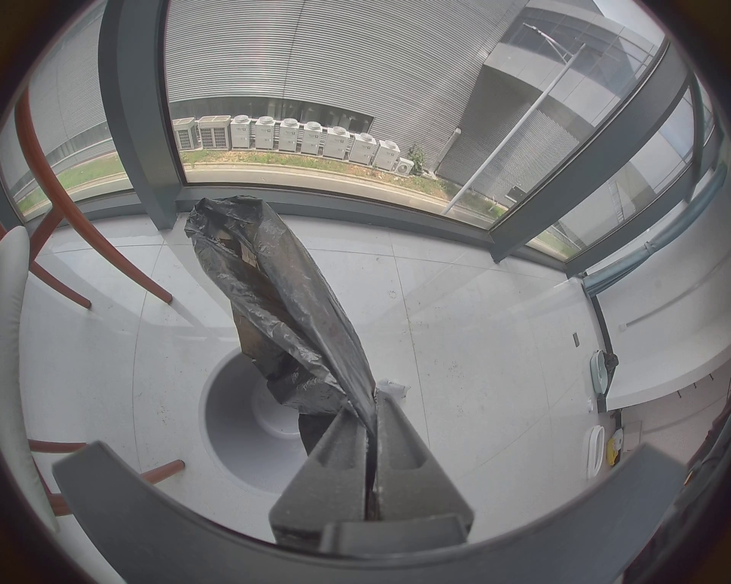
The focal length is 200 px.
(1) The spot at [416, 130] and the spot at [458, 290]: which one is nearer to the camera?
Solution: the spot at [416, 130]
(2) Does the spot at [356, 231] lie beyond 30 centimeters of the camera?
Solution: yes
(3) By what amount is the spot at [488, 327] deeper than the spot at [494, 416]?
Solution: roughly 16.2 centimeters
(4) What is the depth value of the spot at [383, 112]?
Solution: roughly 45.2 centimeters
